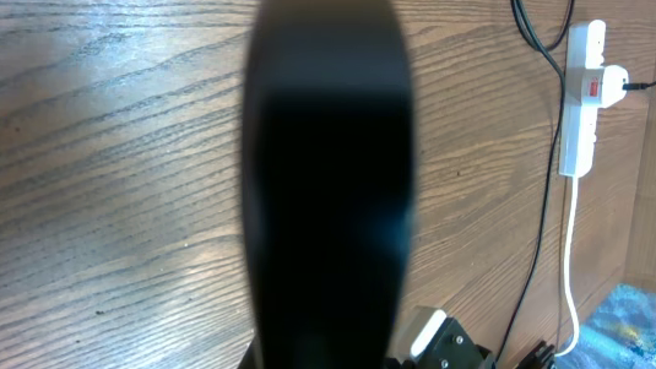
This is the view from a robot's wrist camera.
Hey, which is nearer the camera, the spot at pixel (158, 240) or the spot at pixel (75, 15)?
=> The spot at pixel (75, 15).
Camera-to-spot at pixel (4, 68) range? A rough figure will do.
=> About 17 centimeters.
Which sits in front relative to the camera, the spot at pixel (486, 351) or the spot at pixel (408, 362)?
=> The spot at pixel (408, 362).
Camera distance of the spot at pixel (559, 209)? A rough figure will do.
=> About 59 centimeters.
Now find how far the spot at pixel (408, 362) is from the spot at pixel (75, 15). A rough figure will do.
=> About 27 centimeters.
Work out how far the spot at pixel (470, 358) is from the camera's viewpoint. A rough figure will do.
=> About 29 centimeters.
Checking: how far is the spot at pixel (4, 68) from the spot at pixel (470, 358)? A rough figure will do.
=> About 33 centimeters.
